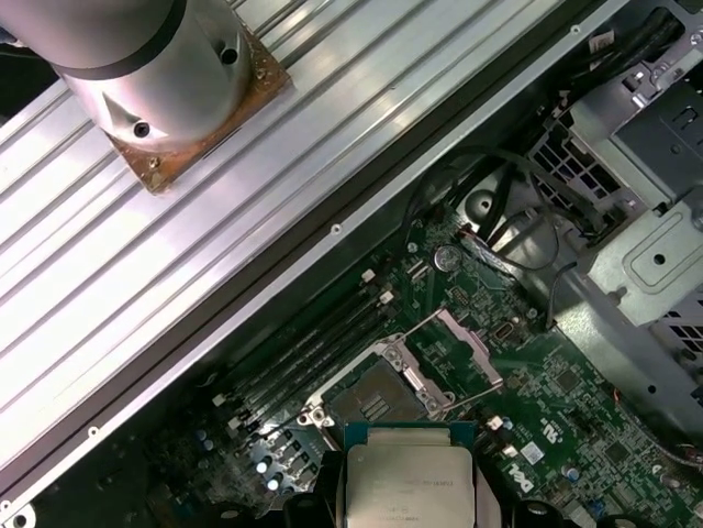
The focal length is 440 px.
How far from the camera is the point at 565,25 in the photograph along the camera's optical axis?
19.2cm

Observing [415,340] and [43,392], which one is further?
[43,392]

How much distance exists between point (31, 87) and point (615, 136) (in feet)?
1.59

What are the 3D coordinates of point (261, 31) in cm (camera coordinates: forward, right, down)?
(39.0, -8.1, -21.3)

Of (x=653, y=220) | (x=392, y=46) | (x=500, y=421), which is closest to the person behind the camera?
(x=653, y=220)

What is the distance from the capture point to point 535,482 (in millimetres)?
308

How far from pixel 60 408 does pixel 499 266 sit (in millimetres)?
372

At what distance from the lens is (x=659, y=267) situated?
0.24m

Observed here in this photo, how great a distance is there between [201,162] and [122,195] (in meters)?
0.07

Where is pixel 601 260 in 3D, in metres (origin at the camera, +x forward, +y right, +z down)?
(0.244, 0.140, -0.005)

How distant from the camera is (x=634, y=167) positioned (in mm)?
250

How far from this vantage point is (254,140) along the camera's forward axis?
0.38 meters

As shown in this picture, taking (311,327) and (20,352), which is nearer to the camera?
(311,327)

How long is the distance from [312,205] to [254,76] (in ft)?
0.41

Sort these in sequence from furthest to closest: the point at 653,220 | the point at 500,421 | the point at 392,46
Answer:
1. the point at 392,46
2. the point at 500,421
3. the point at 653,220

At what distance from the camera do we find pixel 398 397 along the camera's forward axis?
0.32 meters

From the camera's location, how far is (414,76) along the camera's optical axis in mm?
372

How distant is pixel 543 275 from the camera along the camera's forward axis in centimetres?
33.8

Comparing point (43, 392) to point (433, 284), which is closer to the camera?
point (433, 284)

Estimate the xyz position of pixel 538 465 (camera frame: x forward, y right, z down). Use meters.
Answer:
(0.310, 0.134, 0.141)

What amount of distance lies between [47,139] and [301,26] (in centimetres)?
24.8

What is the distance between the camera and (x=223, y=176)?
1.228ft

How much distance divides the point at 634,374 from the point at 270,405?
274 mm
